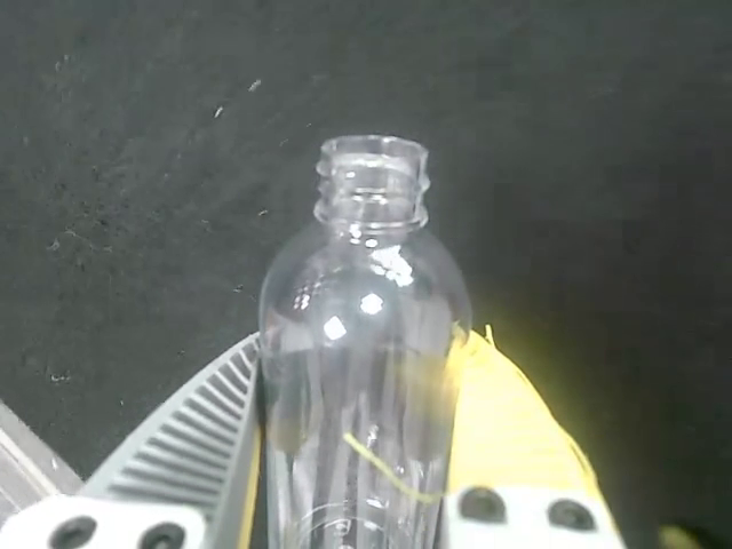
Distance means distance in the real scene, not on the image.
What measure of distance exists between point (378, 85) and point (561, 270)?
92mm

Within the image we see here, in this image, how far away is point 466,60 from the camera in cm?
17.4

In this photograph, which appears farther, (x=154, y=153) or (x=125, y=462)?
(x=154, y=153)

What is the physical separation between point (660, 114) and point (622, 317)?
7.0 cm

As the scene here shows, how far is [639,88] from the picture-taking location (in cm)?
17.0

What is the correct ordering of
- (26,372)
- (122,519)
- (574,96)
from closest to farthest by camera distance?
(122,519) < (574,96) < (26,372)

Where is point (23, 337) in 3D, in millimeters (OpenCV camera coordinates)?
(-133, 28, 211)

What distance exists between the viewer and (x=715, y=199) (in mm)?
176

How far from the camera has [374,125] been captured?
18.1cm

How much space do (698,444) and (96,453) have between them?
240 mm

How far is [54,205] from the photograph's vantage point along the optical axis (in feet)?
0.646

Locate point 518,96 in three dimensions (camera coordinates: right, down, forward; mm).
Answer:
(56, -57, 175)

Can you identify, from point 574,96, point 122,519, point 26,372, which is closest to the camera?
point 122,519

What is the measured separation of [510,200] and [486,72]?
0.044 meters

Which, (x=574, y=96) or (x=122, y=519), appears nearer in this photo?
(x=122, y=519)

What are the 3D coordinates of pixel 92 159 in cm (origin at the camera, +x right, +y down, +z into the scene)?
(-9.6, -4.0, 19.3)

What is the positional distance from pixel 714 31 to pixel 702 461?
0.508ft

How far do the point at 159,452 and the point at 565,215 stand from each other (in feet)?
0.496

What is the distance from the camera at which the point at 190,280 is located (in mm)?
200

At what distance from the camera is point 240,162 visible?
0.188 meters

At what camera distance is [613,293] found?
187 mm

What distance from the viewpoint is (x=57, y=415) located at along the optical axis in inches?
8.54

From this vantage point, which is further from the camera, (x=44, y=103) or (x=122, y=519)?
(x=44, y=103)
